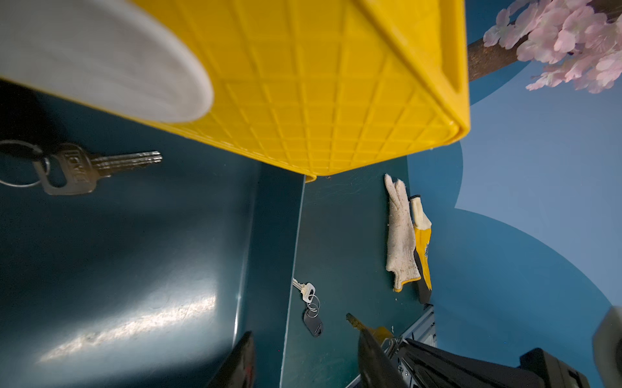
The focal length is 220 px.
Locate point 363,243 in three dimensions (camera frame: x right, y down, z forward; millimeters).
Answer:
(102, 67, 399)

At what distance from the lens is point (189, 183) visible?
0.472 ft

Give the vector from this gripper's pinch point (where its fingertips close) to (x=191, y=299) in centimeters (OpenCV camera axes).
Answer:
(-7.9, 1.0, 5.4)

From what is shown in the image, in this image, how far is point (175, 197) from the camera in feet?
0.456

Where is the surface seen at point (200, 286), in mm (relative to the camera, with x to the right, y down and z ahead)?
(-75, 53, 152)

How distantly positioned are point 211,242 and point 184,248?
0.056ft

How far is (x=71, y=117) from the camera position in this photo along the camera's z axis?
0.109 metres

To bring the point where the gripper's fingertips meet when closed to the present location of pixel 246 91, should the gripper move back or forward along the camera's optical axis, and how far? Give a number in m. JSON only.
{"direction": "back", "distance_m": 0.043}

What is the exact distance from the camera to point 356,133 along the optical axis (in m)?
0.068

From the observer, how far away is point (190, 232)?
5.75 inches

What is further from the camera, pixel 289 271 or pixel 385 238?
pixel 385 238

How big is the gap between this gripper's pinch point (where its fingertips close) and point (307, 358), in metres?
0.253

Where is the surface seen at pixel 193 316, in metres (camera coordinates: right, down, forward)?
(-0.078, 0.071, 0.150)

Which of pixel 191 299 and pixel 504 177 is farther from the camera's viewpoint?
pixel 504 177

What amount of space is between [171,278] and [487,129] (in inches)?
24.76

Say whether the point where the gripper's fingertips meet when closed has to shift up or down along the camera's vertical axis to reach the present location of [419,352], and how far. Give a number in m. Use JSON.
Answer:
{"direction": "down", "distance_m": 0.053}

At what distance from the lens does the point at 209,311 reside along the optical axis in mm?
157

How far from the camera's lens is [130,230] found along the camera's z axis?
4.94 inches

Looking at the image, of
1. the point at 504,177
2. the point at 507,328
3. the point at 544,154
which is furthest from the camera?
the point at 507,328

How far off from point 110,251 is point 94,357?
2.12 inches

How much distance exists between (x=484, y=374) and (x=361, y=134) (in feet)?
0.621

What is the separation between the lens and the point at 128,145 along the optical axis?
123 millimetres

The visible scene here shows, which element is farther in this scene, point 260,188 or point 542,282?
point 542,282

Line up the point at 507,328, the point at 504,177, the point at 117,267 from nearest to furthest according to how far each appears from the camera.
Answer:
the point at 117,267
the point at 504,177
the point at 507,328

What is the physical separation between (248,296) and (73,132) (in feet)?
0.449

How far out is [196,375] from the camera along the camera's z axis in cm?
15.3

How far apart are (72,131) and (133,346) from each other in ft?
0.382
